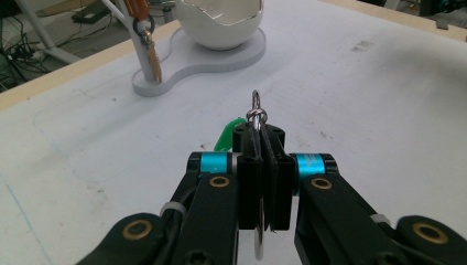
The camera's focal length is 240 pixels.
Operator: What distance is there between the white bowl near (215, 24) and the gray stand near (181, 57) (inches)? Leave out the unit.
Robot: 3.1
